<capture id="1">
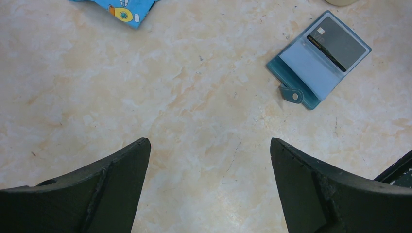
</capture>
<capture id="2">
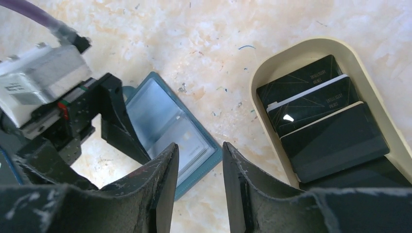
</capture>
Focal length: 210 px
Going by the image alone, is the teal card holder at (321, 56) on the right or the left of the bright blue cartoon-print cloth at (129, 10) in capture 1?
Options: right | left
right
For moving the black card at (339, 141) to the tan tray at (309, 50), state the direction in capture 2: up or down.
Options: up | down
up
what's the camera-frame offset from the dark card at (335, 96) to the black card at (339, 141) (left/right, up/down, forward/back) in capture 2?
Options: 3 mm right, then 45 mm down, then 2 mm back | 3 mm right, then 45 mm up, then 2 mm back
3 mm right, then 45 mm down, then 2 mm back
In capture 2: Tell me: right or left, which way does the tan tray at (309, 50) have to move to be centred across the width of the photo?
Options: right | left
left
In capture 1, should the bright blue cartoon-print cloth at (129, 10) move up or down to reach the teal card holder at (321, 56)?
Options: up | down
down
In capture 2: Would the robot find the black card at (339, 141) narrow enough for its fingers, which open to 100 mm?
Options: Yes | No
Yes
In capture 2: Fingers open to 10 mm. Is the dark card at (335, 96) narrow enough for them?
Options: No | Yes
No
